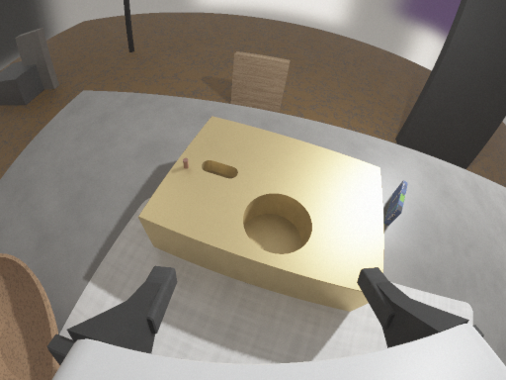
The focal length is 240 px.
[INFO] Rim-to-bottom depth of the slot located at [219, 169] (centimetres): 1.3 cm
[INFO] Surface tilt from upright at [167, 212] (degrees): 90°
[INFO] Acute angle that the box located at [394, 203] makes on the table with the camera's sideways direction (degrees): 55°
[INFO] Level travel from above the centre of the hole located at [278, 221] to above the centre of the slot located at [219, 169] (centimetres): 6.8 cm
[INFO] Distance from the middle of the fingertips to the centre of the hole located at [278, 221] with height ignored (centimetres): 6.6 cm
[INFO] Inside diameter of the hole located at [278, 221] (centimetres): 5.3 cm
